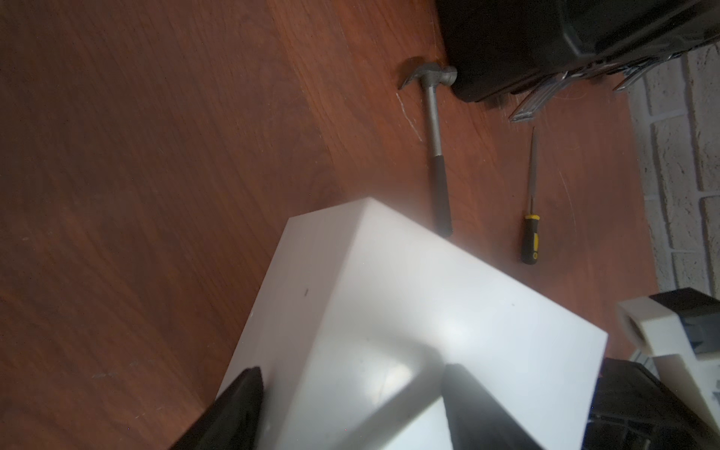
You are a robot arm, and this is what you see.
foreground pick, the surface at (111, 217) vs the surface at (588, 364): The surface at (588, 364)
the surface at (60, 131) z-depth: 15.3cm
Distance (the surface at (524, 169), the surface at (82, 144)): 42.6cm
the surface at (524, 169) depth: 32.7cm
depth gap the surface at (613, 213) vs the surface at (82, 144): 26.6cm
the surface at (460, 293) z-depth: 10.2cm
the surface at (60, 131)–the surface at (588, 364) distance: 32.3cm
